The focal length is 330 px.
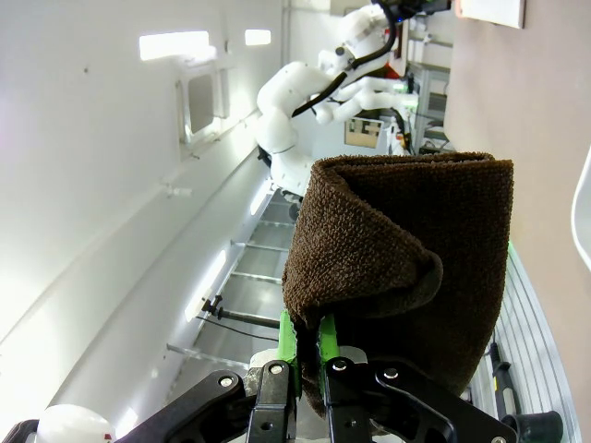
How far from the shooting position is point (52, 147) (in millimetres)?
1431

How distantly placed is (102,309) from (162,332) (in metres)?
0.949

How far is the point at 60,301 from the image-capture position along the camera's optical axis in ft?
5.191

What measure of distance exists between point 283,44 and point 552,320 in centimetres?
567.6

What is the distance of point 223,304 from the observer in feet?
12.421

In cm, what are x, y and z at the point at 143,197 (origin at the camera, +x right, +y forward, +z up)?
(-114.3, 235.9, 23.0)

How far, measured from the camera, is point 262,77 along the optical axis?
173.22 inches

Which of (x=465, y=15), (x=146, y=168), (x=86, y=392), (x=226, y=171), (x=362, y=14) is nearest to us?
(x=465, y=15)

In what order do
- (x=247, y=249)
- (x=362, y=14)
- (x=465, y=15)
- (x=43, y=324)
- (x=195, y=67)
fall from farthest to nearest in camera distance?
1. (x=247, y=249)
2. (x=195, y=67)
3. (x=43, y=324)
4. (x=362, y=14)
5. (x=465, y=15)

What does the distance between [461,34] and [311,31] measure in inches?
202.16

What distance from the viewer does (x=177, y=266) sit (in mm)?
3005

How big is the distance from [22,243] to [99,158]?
0.752 m

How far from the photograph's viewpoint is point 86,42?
1472 millimetres

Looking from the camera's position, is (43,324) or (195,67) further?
(195,67)

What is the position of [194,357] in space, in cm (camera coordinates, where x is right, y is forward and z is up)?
(-106.2, 326.9, -136.9)

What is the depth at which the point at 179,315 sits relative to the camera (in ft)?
10.284

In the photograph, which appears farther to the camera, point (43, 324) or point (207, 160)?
point (207, 160)

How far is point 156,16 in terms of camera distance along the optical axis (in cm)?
202.1

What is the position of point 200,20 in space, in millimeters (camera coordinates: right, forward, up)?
(-873, 2623, 1932)

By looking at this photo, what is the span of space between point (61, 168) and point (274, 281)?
3005 mm

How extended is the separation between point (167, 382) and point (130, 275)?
1.359m

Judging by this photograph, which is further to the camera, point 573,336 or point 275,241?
point 275,241

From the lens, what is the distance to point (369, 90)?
2.114m
